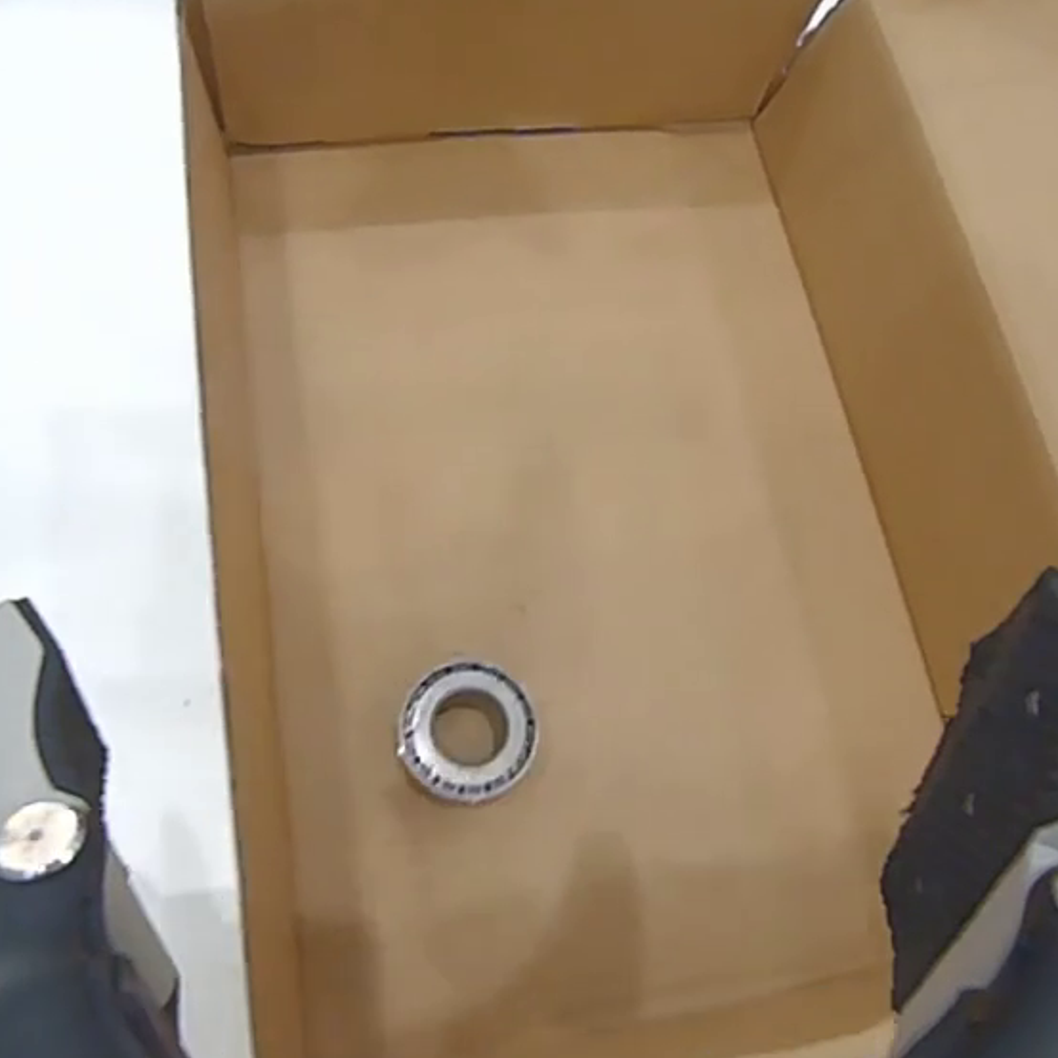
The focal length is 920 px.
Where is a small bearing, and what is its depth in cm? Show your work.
Position in the image: (468, 682)
Endpoints: (466, 661), (466, 803)
Size in pixels = 803 − 661 = 142 px
Physical size ≈ 3.7 cm
Distance = focal length × physical size ÷ size in pixels = 920 × 3.7 ÷ 142 = 24.0 cm
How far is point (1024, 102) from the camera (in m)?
0.27
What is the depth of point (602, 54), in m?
0.30
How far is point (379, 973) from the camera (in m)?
0.24
